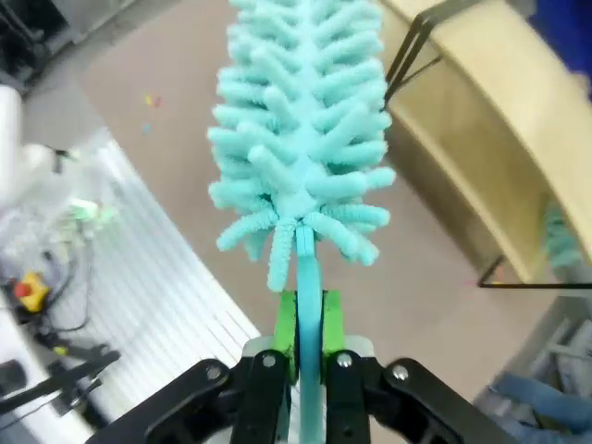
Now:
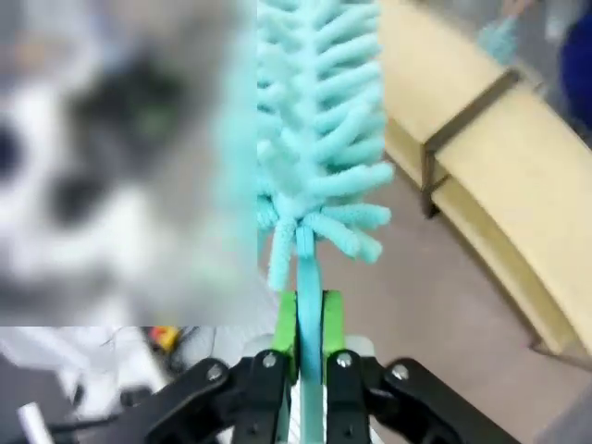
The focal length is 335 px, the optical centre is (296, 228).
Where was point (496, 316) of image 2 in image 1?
[438, 248]
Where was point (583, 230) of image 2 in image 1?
[574, 138]
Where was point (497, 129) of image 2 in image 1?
[489, 25]
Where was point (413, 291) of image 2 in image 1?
hidden
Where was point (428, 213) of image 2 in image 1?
hidden
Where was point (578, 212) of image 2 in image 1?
[568, 120]
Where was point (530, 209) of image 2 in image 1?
[529, 105]
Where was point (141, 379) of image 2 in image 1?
[7, 355]
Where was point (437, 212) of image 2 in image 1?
hidden
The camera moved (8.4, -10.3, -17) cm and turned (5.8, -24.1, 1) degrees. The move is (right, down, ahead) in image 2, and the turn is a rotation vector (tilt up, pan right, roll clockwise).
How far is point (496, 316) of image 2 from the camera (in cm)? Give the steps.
Same point in image 1: (438, 248)
Lens distortion: too large to triangulate
Depth by eye ≈ 62.7 cm
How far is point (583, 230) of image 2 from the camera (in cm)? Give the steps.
Same point in image 1: (574, 138)
Lens distortion: too large to triangulate
Depth by eye ≈ 32.1 cm
